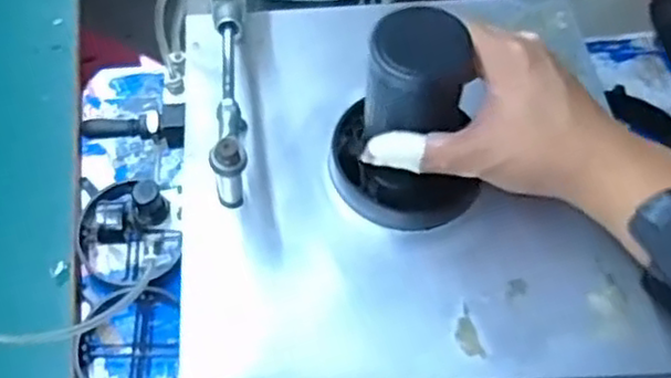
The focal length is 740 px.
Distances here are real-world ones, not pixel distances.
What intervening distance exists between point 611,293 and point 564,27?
22.0 cm

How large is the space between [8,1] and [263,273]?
512 millimetres

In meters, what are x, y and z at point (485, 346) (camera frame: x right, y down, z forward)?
(0.087, 0.092, 0.457)

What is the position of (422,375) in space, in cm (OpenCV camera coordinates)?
(5.0, 10.9, 45.1)

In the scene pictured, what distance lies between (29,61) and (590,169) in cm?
56.1

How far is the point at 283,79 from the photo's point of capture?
0.550m

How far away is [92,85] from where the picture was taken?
2.403 feet

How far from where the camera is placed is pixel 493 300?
18.56 inches

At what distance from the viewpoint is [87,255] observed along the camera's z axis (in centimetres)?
62.8

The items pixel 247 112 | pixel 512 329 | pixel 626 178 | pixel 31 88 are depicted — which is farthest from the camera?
pixel 31 88

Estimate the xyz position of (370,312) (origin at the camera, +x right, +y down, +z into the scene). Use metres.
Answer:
(0.020, 0.075, 0.467)

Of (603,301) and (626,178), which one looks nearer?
(626,178)

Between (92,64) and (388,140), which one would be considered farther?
(92,64)

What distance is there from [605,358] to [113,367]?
0.364 m

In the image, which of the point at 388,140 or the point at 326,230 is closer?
the point at 388,140

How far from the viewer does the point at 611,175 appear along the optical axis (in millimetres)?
418

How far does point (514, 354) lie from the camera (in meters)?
0.456

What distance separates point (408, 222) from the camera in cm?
48.6

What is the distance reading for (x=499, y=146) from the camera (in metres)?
0.430

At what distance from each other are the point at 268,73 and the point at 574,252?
0.243m

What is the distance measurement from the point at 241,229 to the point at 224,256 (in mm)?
22

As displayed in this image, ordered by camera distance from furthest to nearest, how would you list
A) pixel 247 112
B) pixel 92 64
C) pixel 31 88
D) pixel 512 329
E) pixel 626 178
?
pixel 92 64
pixel 31 88
pixel 247 112
pixel 512 329
pixel 626 178

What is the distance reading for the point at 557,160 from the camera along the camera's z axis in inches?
16.74
